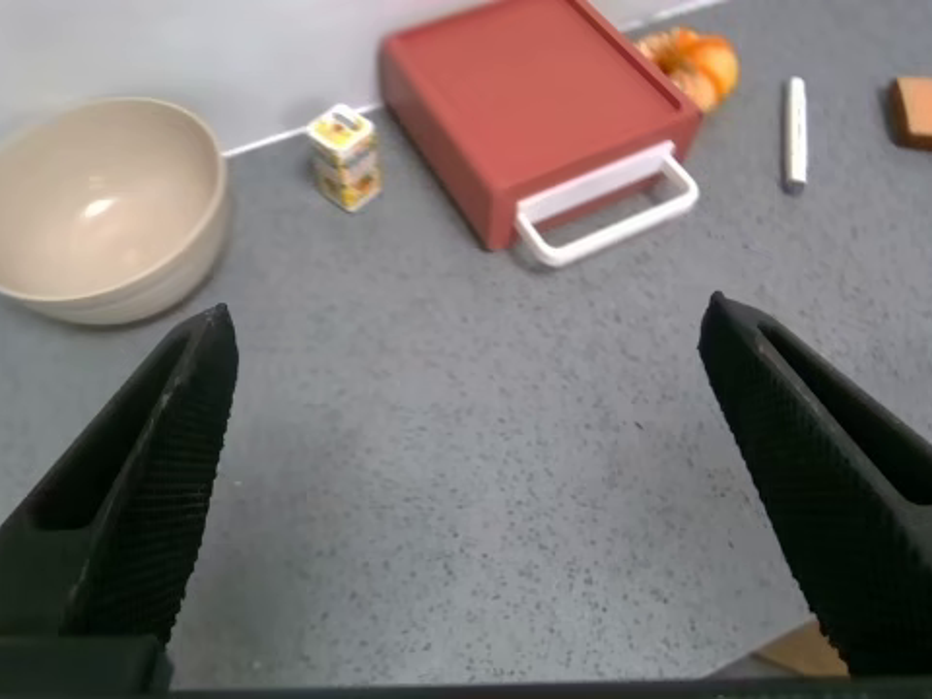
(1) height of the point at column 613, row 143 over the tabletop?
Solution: Approximately 0.081 meters
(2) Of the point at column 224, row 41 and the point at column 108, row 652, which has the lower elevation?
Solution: The point at column 224, row 41
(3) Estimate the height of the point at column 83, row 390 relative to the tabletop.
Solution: Approximately 0.000 meters
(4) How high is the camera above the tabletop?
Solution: Approximately 0.437 meters
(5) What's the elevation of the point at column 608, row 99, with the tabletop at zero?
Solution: Approximately 0.073 meters
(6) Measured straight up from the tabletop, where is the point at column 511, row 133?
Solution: Approximately 0.073 meters
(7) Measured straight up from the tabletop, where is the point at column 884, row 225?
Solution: Approximately 0.000 meters
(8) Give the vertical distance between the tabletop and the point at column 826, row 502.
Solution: Approximately 0.354 meters
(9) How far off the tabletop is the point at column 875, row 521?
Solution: Approximately 0.362 meters
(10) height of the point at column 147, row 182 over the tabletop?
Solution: Approximately 0.036 meters
